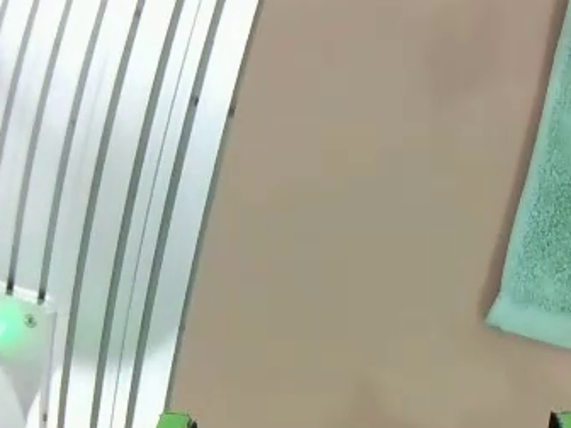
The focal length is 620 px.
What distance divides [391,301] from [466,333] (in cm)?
4.4

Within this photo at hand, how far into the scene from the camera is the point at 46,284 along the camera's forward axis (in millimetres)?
465

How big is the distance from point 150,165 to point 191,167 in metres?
0.031

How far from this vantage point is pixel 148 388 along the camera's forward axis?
468mm

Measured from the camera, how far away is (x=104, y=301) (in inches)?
18.17

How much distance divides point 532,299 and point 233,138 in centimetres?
17.6

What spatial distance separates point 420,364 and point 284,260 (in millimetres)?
90

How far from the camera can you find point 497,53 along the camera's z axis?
0.967ft

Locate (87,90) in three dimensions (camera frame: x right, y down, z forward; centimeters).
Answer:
(-15.1, -9.5, 44.8)

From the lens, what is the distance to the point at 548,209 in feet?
0.981

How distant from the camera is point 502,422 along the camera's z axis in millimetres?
312

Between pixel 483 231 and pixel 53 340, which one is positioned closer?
pixel 483 231

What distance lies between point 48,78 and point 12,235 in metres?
0.126

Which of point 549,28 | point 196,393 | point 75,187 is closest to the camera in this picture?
point 549,28

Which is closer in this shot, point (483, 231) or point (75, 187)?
point (483, 231)

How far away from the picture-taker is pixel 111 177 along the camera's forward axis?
45.2cm

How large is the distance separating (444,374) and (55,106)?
1.122 feet

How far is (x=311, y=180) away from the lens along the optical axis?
0.307 metres

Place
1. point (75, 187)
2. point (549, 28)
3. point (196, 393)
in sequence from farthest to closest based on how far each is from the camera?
point (75, 187) > point (196, 393) > point (549, 28)

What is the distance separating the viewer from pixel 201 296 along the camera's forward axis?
0.316 m

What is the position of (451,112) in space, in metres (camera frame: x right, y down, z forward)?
(0.082, -0.052, 0.299)

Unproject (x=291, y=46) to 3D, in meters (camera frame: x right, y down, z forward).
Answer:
(0.002, -0.084, 0.302)

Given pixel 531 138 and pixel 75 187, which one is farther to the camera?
pixel 75 187
